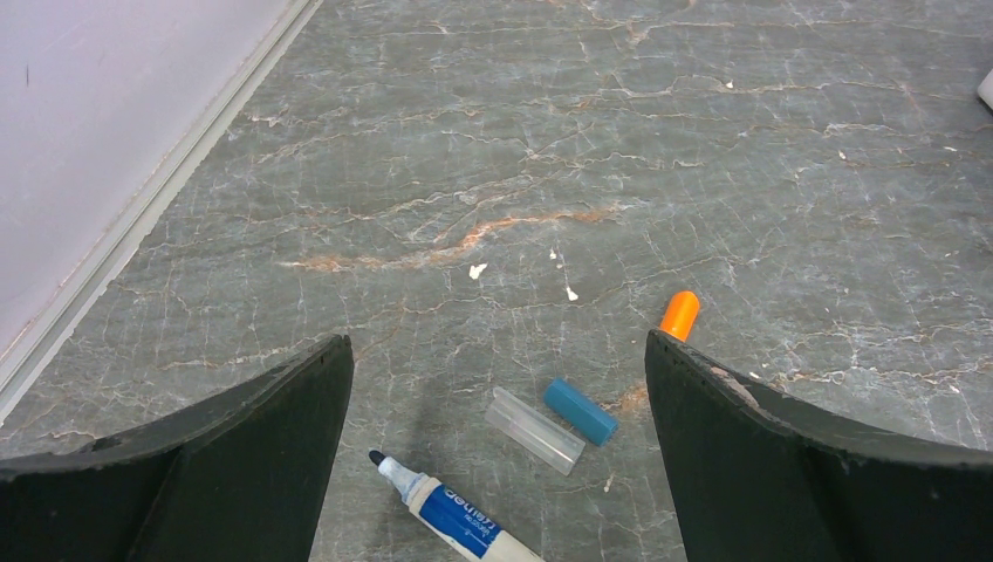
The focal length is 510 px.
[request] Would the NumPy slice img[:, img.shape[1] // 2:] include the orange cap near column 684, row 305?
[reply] Yes
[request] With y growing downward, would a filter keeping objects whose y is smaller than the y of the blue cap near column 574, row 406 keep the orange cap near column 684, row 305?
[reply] Yes
